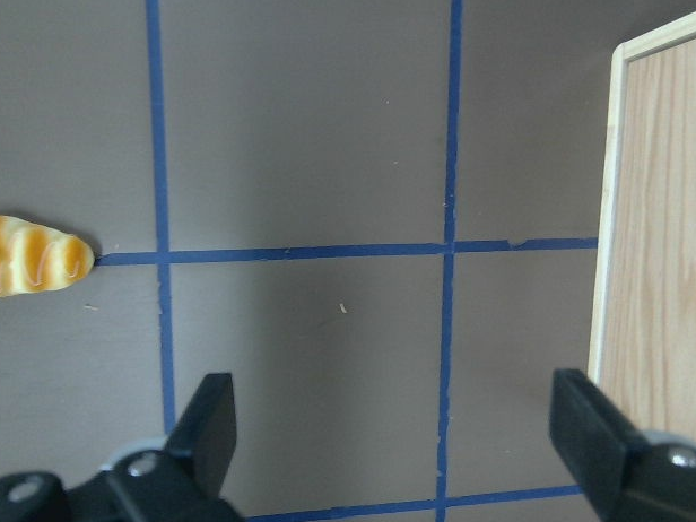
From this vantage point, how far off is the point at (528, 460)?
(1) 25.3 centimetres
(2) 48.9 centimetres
(2) 48.9 centimetres
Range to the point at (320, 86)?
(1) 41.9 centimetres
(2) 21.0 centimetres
(1) 41.9 centimetres
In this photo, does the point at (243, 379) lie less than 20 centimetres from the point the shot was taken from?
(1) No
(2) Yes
(1) No
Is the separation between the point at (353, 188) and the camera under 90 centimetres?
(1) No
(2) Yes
(2) Yes
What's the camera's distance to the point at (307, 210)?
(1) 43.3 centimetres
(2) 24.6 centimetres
(1) 43.3 centimetres
